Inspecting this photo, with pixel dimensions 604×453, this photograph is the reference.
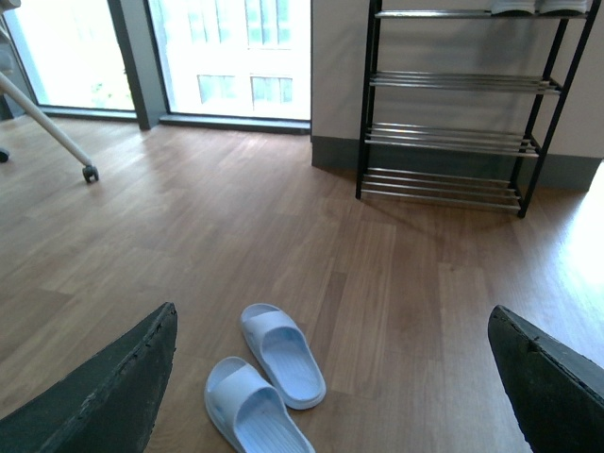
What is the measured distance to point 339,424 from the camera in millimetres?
605

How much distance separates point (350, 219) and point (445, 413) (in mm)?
629

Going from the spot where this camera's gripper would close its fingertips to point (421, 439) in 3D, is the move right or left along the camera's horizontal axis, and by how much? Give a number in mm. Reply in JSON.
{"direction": "right", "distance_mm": 178}

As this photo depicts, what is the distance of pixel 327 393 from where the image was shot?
64.9 centimetres

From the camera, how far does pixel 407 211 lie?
1183mm

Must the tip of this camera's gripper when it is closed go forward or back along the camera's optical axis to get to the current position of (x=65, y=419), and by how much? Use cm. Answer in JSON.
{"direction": "back", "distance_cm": 4.0}

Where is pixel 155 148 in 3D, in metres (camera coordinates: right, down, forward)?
(-0.646, -0.362, 1.647)

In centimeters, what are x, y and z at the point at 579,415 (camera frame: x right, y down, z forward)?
(5.3, 3.5, 7.1)

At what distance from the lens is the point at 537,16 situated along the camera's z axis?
866 millimetres

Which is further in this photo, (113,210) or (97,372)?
(113,210)

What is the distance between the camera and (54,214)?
45.98 inches

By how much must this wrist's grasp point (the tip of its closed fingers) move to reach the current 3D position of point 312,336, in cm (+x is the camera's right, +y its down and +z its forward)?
(1.4, 18.8, 65.0)

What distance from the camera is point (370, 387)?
0.657 meters

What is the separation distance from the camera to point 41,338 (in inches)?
29.95

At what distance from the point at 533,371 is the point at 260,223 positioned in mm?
1055

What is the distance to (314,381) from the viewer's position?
0.653m

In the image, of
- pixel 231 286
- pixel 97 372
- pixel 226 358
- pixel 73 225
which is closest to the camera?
pixel 97 372

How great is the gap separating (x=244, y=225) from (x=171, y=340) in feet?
3.371

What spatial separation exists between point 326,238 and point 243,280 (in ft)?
0.897

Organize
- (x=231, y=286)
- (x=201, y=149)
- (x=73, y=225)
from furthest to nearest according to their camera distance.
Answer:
(x=201, y=149) > (x=73, y=225) > (x=231, y=286)

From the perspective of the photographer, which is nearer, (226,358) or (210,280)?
(226,358)

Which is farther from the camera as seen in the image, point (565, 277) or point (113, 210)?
point (113, 210)

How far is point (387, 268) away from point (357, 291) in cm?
12.0

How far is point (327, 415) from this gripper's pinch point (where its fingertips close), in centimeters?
58.9

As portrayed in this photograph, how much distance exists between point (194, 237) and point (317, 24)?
76.0cm

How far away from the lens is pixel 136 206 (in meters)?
1.212

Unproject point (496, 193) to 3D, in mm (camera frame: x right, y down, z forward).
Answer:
(676, -128, 1298)
